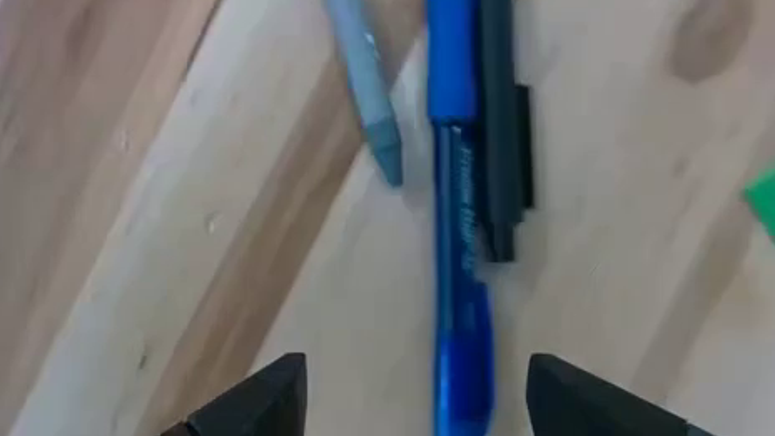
A person stands across from the camera looking straight at it. To that person, is the black pen seen at (506, 134) on the right or left side of the grey crayon seen at (361, 72)?
Left.
If the grey crayon seen at (361, 72) slides left in the image, does the sideways gap between it and the black pen seen at (506, 134) get smaller?
No.
